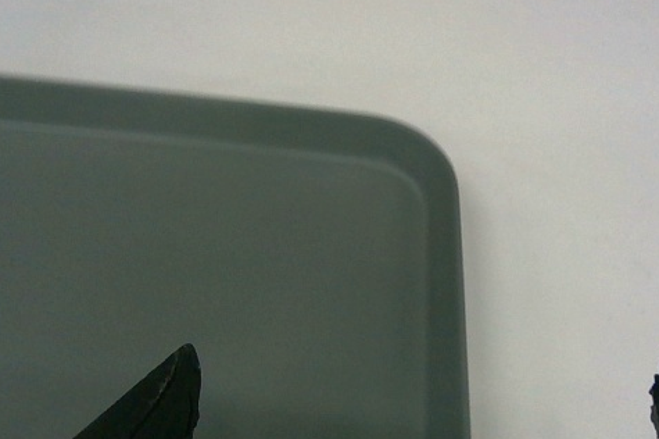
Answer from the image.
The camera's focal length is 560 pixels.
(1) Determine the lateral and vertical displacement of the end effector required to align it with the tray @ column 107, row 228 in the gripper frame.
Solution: Move 104 mm left and 28 mm down.
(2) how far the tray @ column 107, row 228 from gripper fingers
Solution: 142 mm away.
